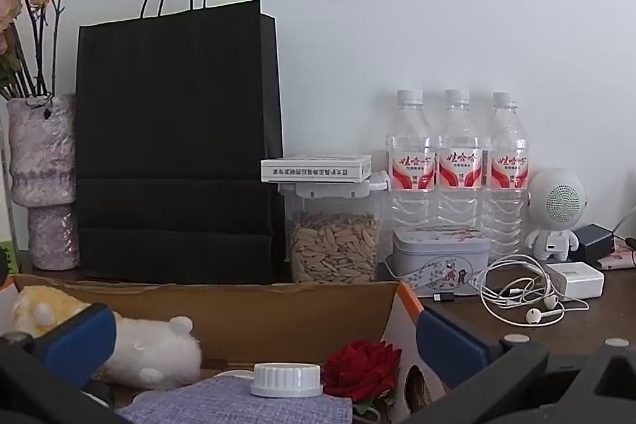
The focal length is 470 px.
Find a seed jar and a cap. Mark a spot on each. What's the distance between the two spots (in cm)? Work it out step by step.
Seed jar: at (334, 236), depth ≈ 49.7 cm
Cap: at (287, 379), depth ≈ 23.5 cm
Offset across the image ≈ 8.3 cm
Depth offset = 49.7 - 23.5 = 26.2 cm
Total distance = √(offset across the image² + depth offset²) = √(8.3² + 26.2²) = 27.5 cm
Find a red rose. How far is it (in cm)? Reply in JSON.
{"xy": [360, 367], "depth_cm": 27.7}
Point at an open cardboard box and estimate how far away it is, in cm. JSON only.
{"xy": [304, 310], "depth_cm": 33.5}
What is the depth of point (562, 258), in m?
0.513
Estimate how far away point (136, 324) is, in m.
0.305
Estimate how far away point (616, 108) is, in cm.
51.2
